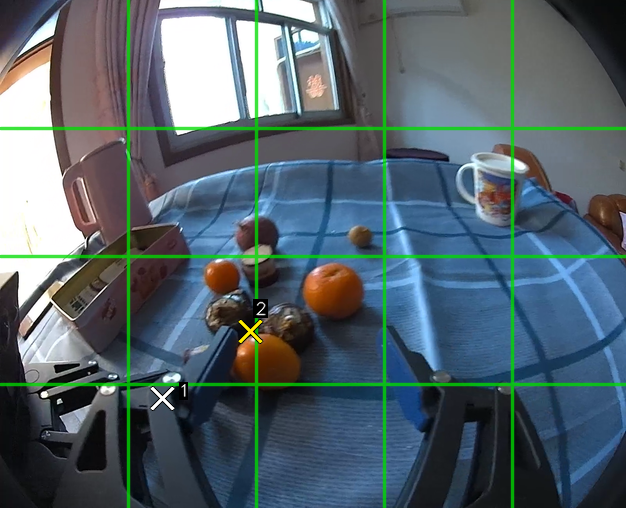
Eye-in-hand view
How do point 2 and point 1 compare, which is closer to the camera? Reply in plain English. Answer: I'd say point 1.
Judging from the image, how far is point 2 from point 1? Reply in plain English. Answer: Around 120 mm, point to point.
